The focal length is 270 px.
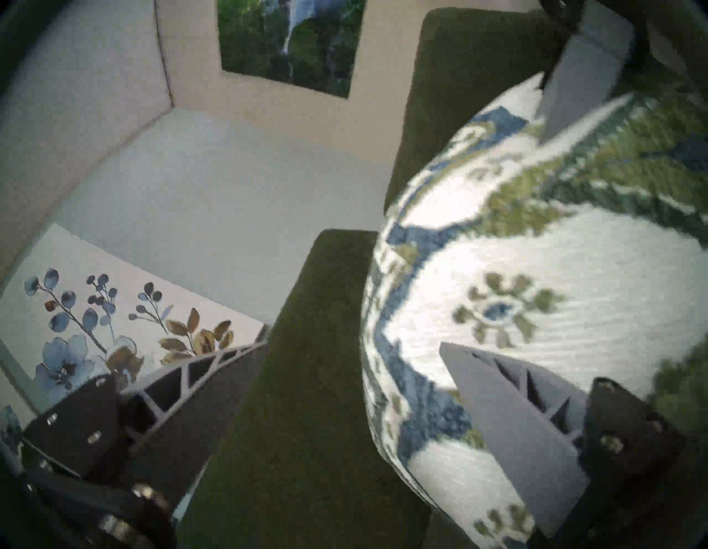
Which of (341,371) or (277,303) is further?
(277,303)

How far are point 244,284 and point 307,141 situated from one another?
1090mm

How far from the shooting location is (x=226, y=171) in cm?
140.7

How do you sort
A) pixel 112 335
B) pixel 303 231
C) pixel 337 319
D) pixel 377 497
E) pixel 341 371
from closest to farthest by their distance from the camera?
pixel 377 497 → pixel 341 371 → pixel 337 319 → pixel 112 335 → pixel 303 231

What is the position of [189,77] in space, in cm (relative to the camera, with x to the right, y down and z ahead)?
(-107.0, -129.5, 147.9)

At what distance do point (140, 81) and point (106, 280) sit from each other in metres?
1.347

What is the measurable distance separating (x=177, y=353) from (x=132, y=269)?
1.398ft

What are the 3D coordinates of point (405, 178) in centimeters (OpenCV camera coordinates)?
(11.1, -20.6, 55.9)

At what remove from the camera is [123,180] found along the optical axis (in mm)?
1247

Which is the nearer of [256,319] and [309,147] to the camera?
[256,319]

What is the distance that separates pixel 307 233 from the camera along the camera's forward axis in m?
1.282

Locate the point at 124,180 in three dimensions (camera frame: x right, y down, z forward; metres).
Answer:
(-1.235, -0.515, 1.248)

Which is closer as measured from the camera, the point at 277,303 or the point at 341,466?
the point at 341,466

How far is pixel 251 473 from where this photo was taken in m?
0.443

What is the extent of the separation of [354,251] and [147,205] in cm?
115.0

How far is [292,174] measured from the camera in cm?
148.6

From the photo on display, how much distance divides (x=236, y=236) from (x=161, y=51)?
4.836 feet

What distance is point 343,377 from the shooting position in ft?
1.731

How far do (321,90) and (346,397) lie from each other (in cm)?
154.8

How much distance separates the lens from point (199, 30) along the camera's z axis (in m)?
1.211

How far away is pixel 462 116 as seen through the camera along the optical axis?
40.5cm

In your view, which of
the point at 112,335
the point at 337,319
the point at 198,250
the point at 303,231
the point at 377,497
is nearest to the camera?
the point at 377,497

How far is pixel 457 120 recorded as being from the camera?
416mm
